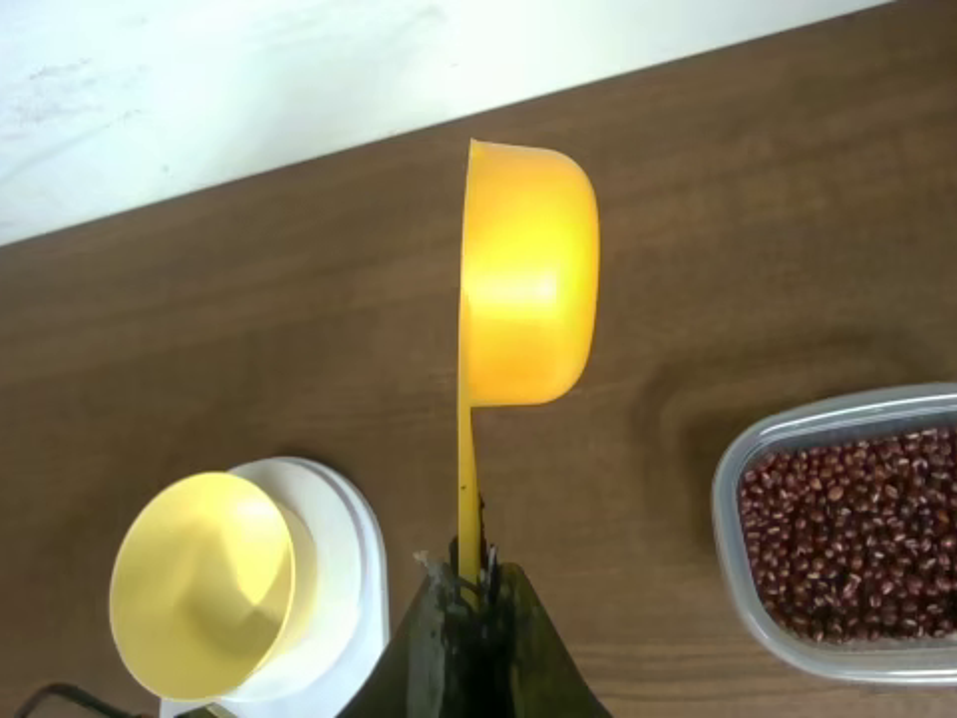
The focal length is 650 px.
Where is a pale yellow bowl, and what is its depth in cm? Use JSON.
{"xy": [210, 577], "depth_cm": 40.0}
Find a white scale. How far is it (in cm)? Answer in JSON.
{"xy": [308, 681], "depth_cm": 37.2}
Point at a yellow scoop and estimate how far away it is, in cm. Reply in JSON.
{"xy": [529, 232], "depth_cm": 11.0}
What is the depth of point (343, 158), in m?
0.538
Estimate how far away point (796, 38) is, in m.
0.456
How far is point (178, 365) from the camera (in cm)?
51.6
